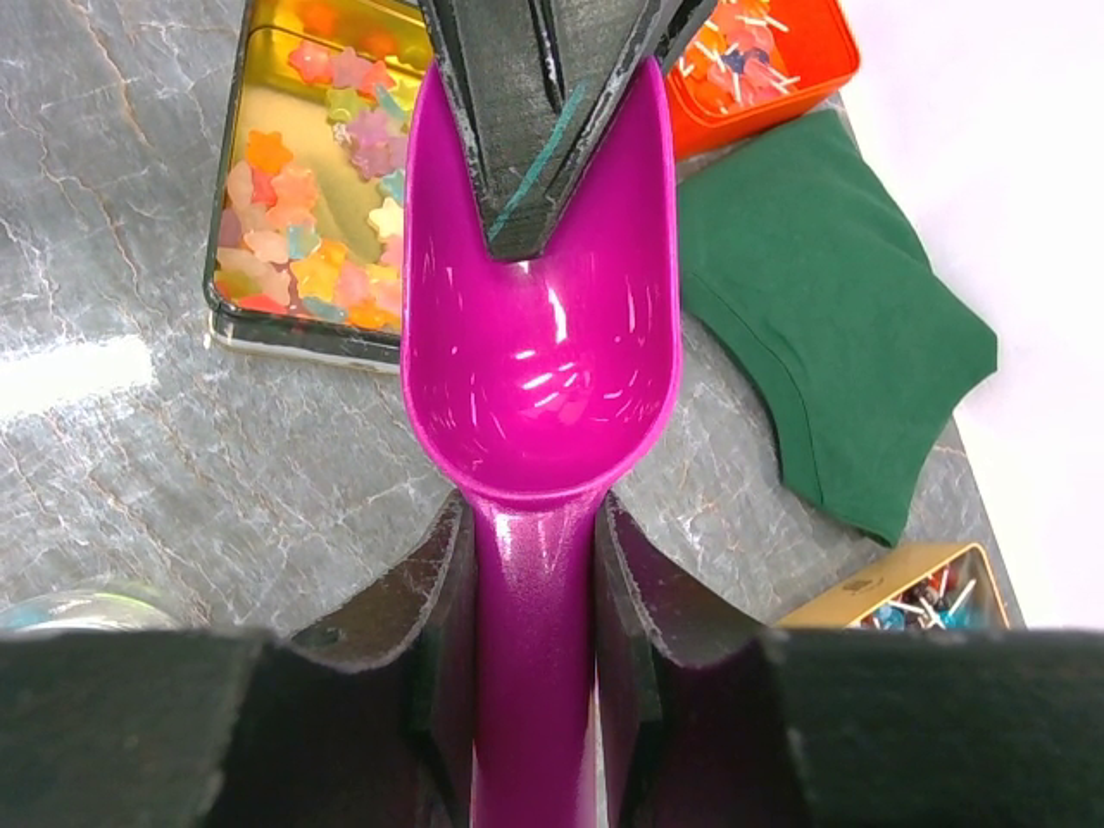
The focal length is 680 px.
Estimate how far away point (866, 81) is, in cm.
55.0
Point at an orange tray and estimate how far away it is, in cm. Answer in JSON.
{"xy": [818, 50], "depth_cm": 49.6}
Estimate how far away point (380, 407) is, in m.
0.336
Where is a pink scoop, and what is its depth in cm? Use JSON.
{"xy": [542, 363], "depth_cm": 16.2}
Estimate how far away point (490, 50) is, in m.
0.145
